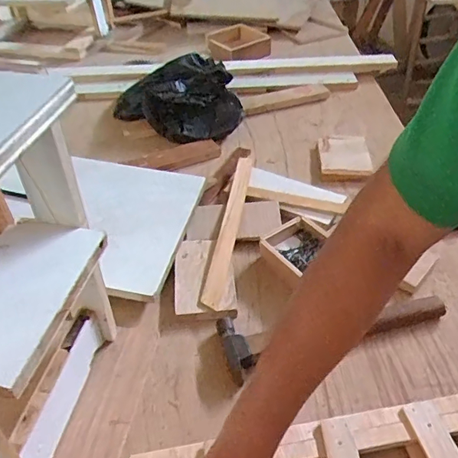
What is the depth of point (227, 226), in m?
0.76
